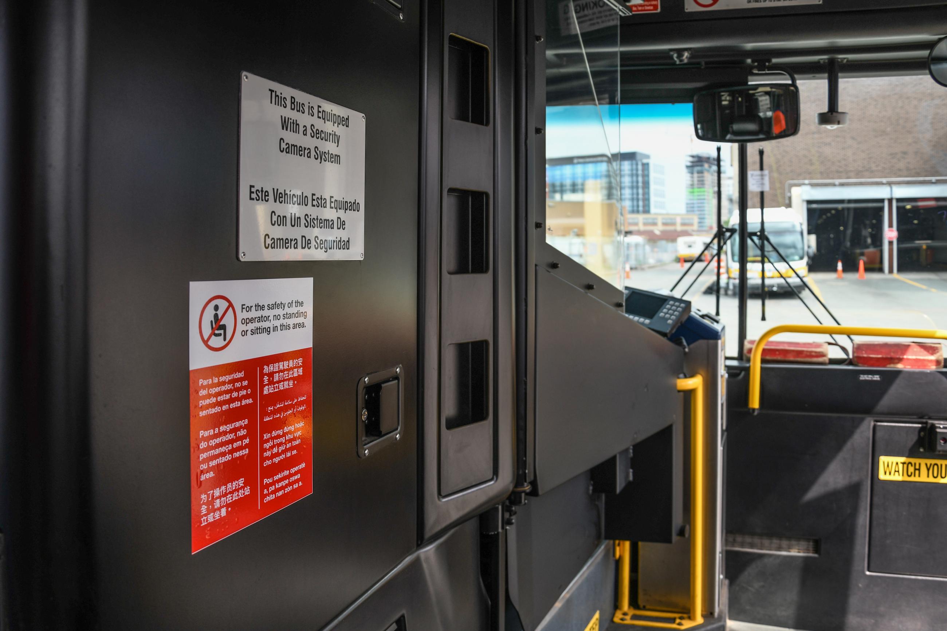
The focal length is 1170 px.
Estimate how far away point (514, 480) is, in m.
2.107
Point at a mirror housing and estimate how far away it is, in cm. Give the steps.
Position in the image: (747, 113)
Edge pixels: (694, 118), (799, 108)
Size in the image = √((799 − 694)² + (118 − 108)²) = 105 px
Actual size ≈ 28.5 cm
Depth = focal length × actual size ÷ size in the image = 1170 × 28.5 ÷ 105 = 317.6 cm
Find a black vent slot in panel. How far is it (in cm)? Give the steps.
Position in the image: (468, 81)
Edge pixels: (463, 38), (472, 122)
Size in the image = √((472 − 463)² + (122 − 38)²) = 84 px
Actual size ≈ 14.7 cm
Depth = focal length × actual size ÷ size in the image = 1170 × 14.7 ÷ 84 = 204.8 cm
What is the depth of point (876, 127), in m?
3.359
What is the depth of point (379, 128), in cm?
182.0
